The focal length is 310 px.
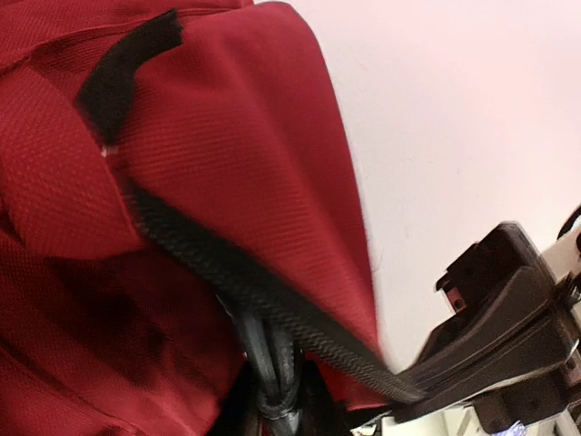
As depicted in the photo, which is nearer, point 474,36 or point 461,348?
point 461,348

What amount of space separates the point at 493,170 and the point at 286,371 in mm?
614

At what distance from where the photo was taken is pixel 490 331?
86mm

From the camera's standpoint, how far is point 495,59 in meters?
0.453

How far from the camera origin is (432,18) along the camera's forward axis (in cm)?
46.4

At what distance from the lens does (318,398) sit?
69 millimetres

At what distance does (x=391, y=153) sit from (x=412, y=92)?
124 millimetres

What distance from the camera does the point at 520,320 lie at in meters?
0.087

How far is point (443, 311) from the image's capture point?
593mm

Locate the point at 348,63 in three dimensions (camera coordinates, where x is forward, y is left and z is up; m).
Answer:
(0.526, -0.123, 0.279)

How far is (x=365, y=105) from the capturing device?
539mm

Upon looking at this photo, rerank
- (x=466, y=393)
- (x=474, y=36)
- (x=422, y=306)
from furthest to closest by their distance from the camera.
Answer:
(x=422, y=306) > (x=474, y=36) > (x=466, y=393)

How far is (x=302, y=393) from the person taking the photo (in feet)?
0.232

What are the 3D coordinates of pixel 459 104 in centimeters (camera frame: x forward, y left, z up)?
(49.5, -33.5, 20.5)

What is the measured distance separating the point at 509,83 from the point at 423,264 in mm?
414

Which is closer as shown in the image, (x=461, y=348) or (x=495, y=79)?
(x=461, y=348)

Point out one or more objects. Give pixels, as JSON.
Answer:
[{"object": "zipper band", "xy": [255, 282]}]

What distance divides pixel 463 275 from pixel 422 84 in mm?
476
